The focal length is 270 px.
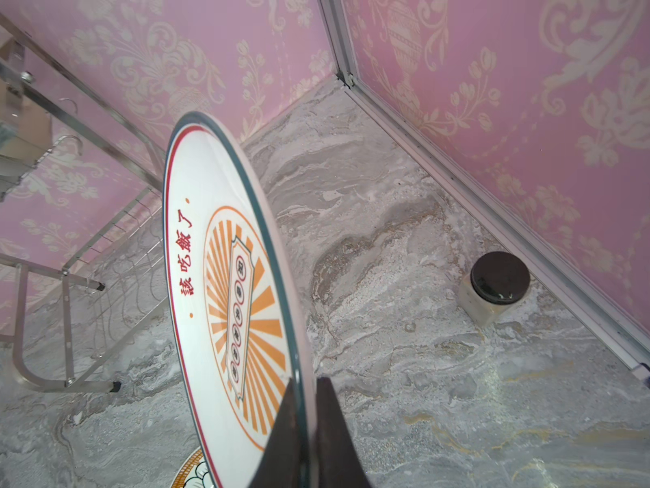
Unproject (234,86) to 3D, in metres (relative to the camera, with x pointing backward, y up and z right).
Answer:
(-0.541, 0.301, -0.185)

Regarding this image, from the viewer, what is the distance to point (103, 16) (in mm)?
383

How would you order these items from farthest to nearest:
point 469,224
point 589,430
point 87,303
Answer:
point 87,303, point 469,224, point 589,430

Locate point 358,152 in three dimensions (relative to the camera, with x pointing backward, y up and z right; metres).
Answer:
(-0.493, 0.154, 0.058)

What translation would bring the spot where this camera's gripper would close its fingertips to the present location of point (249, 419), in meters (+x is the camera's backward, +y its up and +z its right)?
(-0.060, -0.045, -0.036)

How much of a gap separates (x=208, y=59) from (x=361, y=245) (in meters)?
0.426

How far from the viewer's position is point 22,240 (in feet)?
1.812

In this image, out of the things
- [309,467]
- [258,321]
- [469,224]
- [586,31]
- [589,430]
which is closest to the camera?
[309,467]

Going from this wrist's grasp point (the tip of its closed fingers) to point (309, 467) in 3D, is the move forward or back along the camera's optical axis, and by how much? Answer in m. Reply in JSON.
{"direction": "back", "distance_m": 0.027}

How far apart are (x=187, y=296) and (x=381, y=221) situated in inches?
11.94

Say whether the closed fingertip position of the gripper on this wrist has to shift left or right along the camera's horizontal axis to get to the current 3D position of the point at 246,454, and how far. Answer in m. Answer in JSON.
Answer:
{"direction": "left", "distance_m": 0.037}

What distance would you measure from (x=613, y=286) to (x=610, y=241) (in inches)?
2.46

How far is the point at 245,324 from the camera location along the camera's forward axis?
15.3 centimetres

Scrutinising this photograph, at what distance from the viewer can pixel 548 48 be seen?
0.802 ft

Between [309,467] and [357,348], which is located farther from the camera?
[357,348]

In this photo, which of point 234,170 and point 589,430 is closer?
point 234,170

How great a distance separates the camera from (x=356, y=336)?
37.2 centimetres

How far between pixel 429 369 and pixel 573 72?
0.980 ft

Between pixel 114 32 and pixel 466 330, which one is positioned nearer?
pixel 466 330

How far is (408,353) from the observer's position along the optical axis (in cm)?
34.5

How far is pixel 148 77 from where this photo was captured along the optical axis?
18.17 inches

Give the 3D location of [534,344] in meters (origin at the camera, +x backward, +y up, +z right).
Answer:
(-0.311, -0.100, 0.223)

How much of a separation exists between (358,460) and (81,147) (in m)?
0.665

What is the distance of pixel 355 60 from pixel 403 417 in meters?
0.615

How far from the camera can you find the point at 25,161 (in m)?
0.258

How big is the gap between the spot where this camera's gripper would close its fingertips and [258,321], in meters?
0.054

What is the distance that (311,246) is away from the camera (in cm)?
44.9
